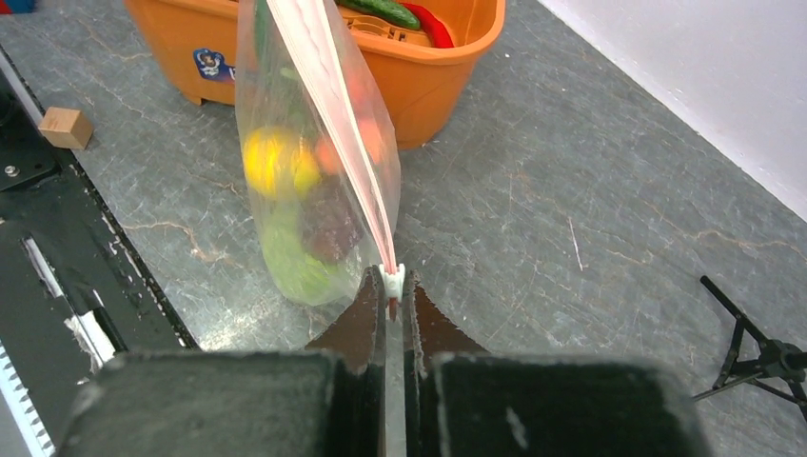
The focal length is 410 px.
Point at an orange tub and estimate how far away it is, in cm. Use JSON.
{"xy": [422, 73], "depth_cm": 37.2}
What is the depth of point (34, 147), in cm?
42.1
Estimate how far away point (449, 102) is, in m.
0.439
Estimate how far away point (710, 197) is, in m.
0.557
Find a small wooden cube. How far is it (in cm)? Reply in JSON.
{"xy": [66, 126], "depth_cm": 41.4}
